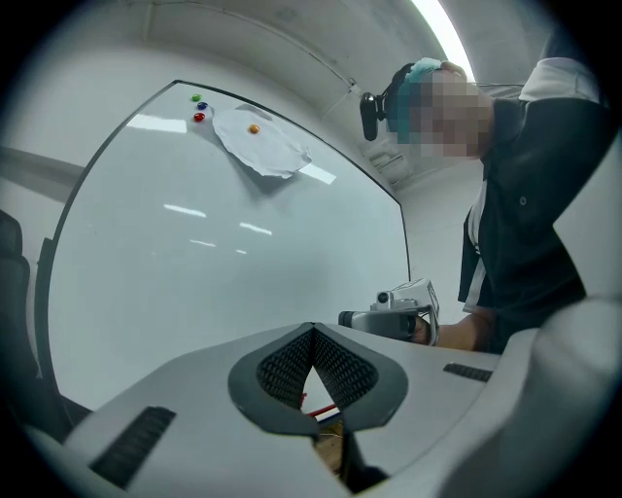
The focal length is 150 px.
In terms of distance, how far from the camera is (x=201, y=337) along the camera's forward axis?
0.190 metres

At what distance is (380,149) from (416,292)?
88.25 inches

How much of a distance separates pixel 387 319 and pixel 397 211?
2.589 ft

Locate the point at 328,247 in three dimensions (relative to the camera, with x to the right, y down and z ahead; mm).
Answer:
(46, -5, 389)

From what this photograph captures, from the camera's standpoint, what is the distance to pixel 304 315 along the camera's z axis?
307mm

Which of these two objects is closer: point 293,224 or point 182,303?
point 182,303

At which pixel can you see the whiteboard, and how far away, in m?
[224, 283], 0.235 m

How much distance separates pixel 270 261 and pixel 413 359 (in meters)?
0.277

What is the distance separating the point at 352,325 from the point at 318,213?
0.313 metres

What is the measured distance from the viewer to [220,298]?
22.5cm

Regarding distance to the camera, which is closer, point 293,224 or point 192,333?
point 192,333

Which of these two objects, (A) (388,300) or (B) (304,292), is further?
(B) (304,292)

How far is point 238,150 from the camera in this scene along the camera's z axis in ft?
0.965

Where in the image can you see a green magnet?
[195, 98]

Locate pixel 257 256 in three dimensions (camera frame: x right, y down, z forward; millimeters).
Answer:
(-108, 13, 279)

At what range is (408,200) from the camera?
2132mm

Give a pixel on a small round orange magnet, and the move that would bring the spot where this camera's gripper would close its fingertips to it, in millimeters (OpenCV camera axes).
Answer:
[254, 129], offset (-169, -388, 218)

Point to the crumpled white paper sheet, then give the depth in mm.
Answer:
(261, 148), 331 mm

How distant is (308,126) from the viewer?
3.760ft

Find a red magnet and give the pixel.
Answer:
[199,117]

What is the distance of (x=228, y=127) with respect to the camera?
288mm

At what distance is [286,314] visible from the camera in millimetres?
284
